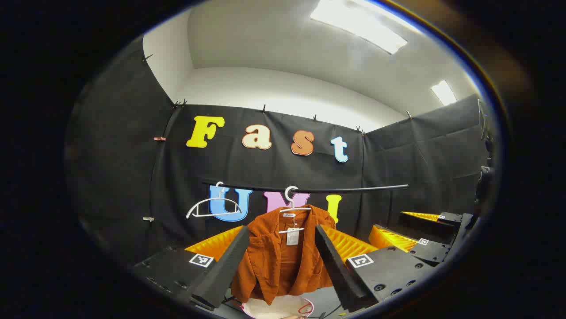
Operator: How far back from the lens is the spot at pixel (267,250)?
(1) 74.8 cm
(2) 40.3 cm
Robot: (2) 40.3 cm
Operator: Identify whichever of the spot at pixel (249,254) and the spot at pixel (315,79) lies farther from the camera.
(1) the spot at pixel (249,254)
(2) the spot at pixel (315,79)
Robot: (2) the spot at pixel (315,79)
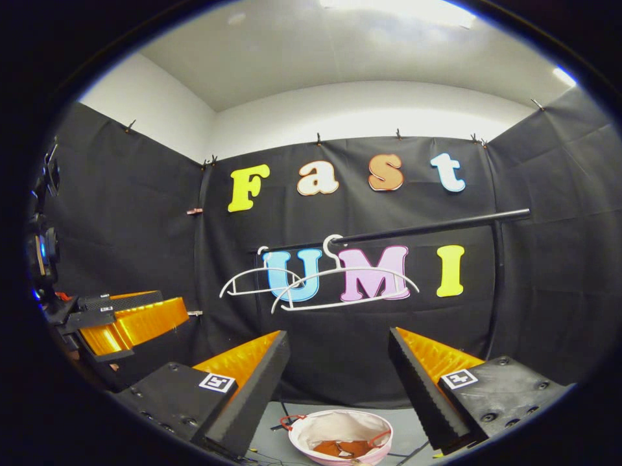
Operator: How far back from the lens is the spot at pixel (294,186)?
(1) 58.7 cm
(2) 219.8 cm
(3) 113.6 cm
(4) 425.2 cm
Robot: (3) 113.6 cm
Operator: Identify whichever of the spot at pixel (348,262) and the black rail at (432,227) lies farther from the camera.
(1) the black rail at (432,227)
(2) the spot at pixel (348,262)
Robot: (2) the spot at pixel (348,262)
